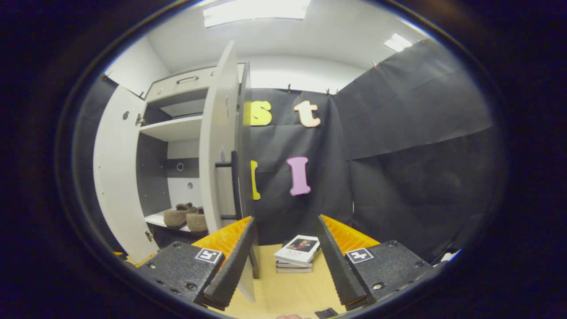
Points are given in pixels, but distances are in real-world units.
Q1. Estimate the distance that separates the spot at pixel x=298, y=63 and the spot at pixel x=331, y=157. Roughly is fine.
A1. approximately 1.22 m

Q2. What's the distance to the spot at pixel x=390, y=89 from the camera position? Roughly is fine.
A2. approximately 0.57 m

Q3. what is distance of the spot at pixel x=329, y=113 to the camera
Roughly is fine.
A3. approximately 1.07 m

Q4. Quick one: depth of the spot at pixel x=298, y=63? Roughly is fine.
A4. approximately 1.17 m

Q5. Give the depth of the spot at pixel x=331, y=157 relative to the camera. Roughly is fine.
A5. approximately 1.01 m

Q6. Depth of the spot at pixel x=337, y=188 from the viewer? Roughly is fine.
A6. approximately 0.98 m

Q7. Quick check: how far is the spot at pixel x=329, y=113 from the spot at pixel x=195, y=175? Roughly is fine.
A7. approximately 1.10 m

Q8. What's nearer the camera in this picture, the spot at pixel x=195, y=175 or the spot at pixel x=321, y=100?
A8. the spot at pixel x=195, y=175

